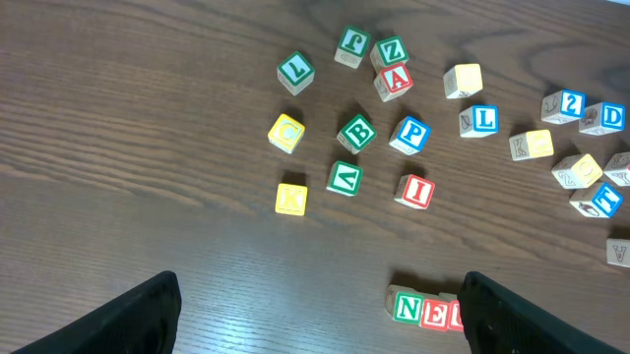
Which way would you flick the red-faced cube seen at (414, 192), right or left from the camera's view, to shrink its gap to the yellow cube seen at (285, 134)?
Left.
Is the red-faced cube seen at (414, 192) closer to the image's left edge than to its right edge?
No.
